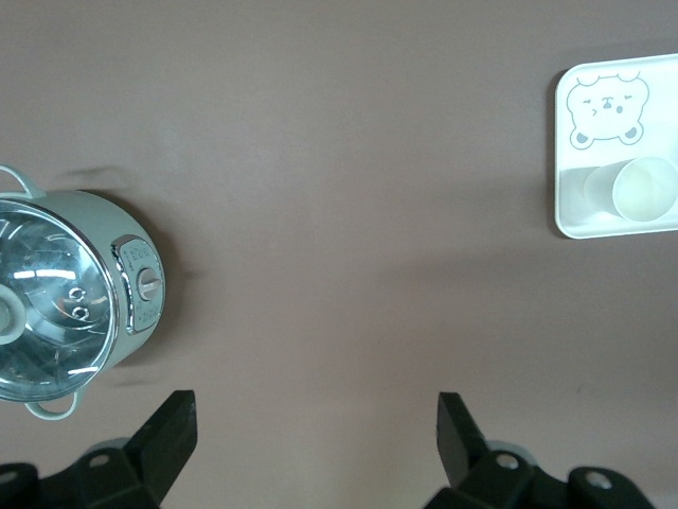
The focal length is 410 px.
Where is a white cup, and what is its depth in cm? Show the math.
Location: (637, 190)
Endpoints: (630, 160), (630, 220)
Size in the image = 220 - 160 = 60 px
True size ≈ 6.7 cm
Distance = focal length · true size / size in the image = 410 · 6.7 / 60 = 45.8 cm
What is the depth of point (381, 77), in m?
0.528
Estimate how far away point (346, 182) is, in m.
0.556
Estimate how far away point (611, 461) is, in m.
0.625
